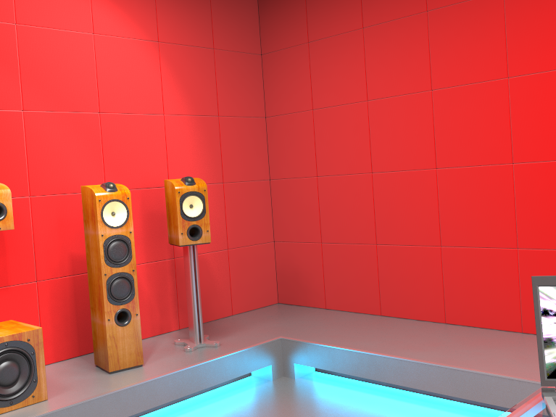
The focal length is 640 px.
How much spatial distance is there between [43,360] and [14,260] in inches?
30.5

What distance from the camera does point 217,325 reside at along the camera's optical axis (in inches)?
180

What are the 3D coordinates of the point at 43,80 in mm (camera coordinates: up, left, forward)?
(759, 1394, 3799)

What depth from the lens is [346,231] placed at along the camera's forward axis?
15.3 ft

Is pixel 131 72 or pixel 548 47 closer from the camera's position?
pixel 548 47

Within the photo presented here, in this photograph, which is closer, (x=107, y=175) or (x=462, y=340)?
(x=462, y=340)

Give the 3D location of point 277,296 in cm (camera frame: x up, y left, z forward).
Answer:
(-71, 1, 520)

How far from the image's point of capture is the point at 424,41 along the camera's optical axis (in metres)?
4.11

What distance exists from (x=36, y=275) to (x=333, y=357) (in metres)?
1.81

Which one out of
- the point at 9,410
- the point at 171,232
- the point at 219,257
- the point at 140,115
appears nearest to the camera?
the point at 9,410

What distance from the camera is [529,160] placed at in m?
3.71

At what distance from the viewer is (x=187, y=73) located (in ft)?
15.0

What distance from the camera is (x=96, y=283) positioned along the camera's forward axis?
3.58 meters

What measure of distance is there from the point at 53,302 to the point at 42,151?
900 millimetres

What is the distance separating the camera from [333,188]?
471 centimetres

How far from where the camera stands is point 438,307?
4.19m

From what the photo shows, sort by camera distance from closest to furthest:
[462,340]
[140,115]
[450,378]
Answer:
[450,378]
[462,340]
[140,115]

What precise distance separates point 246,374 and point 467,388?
1.48 m

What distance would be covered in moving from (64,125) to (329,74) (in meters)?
1.90

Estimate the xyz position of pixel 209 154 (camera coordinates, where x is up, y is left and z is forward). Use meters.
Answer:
(0.40, 0.51, 4.71)

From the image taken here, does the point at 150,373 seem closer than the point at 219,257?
Yes

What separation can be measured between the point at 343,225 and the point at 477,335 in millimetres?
1269

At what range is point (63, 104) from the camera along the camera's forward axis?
12.8 ft
